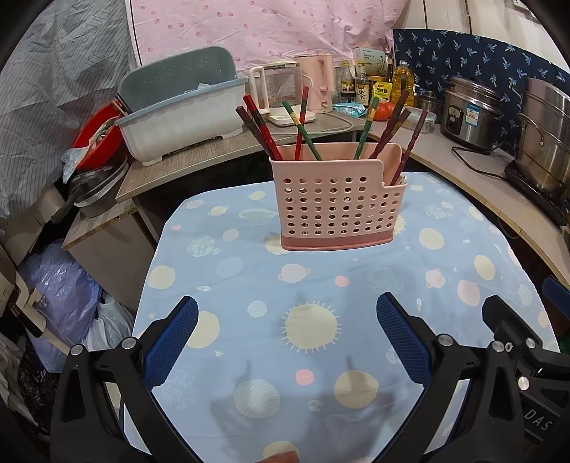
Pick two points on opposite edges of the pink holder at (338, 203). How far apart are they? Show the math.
Actual size ~ 15.8 cm
Opposite edges: (337, 142), (343, 249)
Size in the image = sqrt((343 - 337)**2 + (249 - 142)**2) = 107 px
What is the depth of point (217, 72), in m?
0.586
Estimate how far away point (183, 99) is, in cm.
45.4
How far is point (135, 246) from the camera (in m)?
0.597
